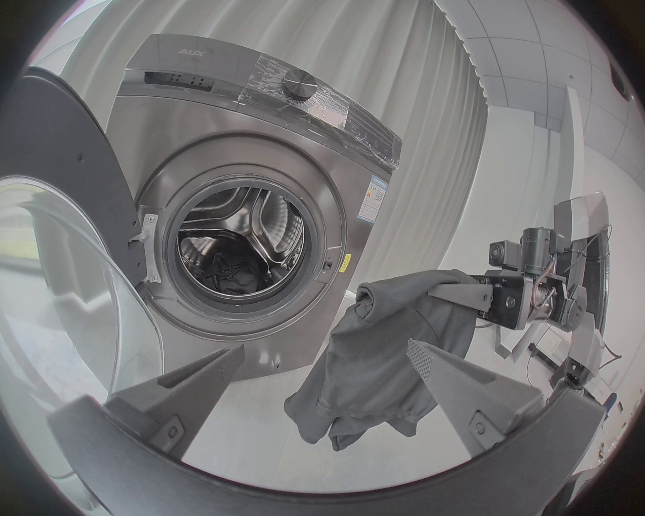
depth of the drum at x=229, y=269 relative to the garment at x=383, y=349, how much more
(in inches) Answer: The drum at x=229, y=269 is 13.4in farther back.
Which is further off, pixel x=428, y=150 or pixel x=398, y=336? Answer: Pixel x=428, y=150, it's more distant.
How far into the scene is pixel x=438, y=288, counting from the camera? (in inches) Answer: I'd say 5.7in.
Depth of pixel x=233, y=344 from the viewer? (in inches) Answer: It's 15.4in away.
In this picture, how far from the camera is pixel x=169, y=221? (in inches) Answer: 9.0in.
Is the distance from the camera to pixel x=258, y=126 greater than the distance to pixel x=282, y=157? Reply YES or NO. Answer: NO.
Now find how far the drum at x=229, y=269 is from the garment at x=383, y=349. (in inches) Answer: I'd say 18.7in.
